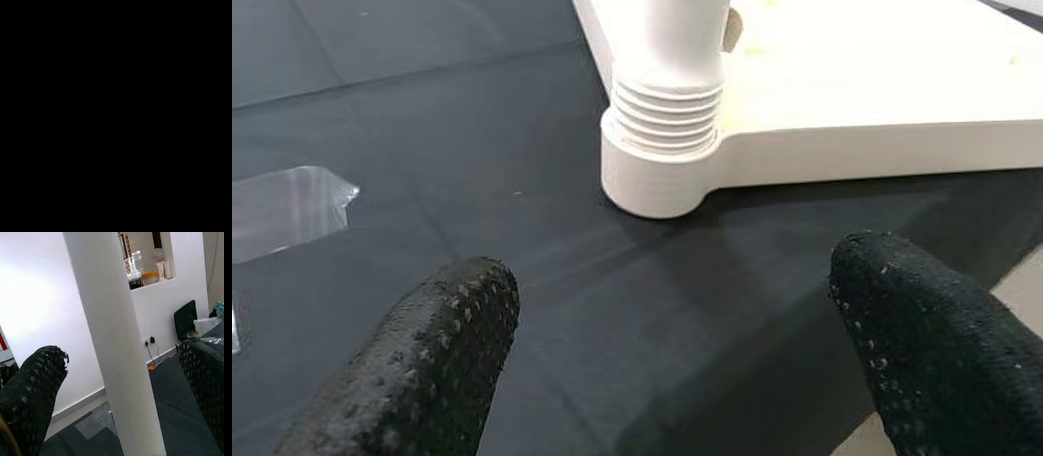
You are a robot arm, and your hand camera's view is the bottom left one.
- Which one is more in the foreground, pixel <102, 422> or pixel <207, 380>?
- Pixel <207, 380>
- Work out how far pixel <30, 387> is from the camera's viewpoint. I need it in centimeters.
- 6.5 cm
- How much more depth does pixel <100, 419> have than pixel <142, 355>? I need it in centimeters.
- 29.6 cm
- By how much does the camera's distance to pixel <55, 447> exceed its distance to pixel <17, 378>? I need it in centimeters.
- 29.4 cm
